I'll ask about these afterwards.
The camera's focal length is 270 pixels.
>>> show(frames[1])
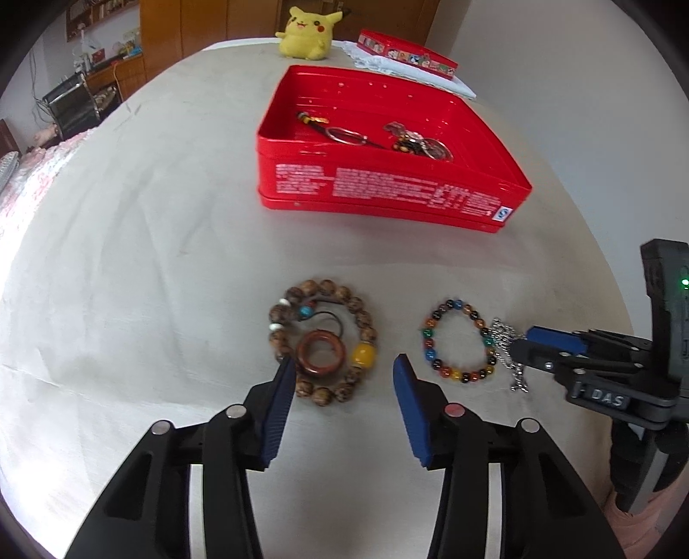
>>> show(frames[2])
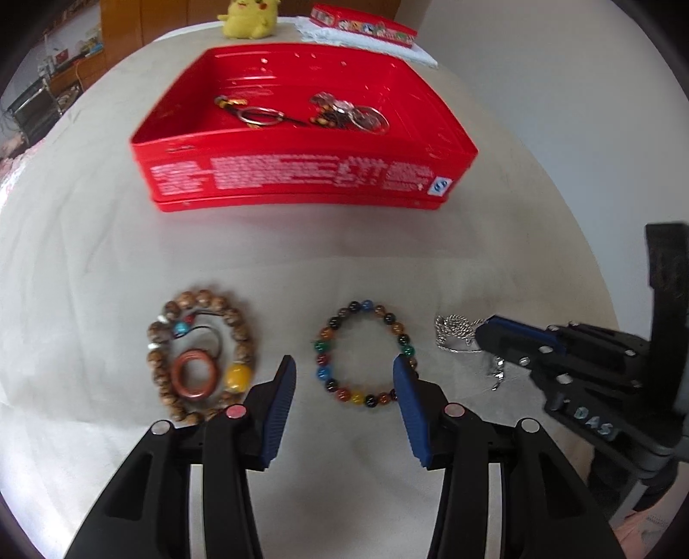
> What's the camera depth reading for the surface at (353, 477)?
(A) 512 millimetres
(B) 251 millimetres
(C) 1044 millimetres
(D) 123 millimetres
(D)
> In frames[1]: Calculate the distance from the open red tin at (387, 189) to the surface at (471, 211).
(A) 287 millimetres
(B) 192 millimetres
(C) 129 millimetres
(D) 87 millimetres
(D)
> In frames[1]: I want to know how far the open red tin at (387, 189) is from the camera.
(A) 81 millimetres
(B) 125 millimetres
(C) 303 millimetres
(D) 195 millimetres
(D)
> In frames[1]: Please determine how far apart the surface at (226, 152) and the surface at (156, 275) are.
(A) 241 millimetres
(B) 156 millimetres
(B)
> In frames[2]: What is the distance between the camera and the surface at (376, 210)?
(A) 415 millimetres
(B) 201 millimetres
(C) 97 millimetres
(B)
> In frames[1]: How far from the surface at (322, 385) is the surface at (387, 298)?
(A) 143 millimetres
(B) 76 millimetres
(B)
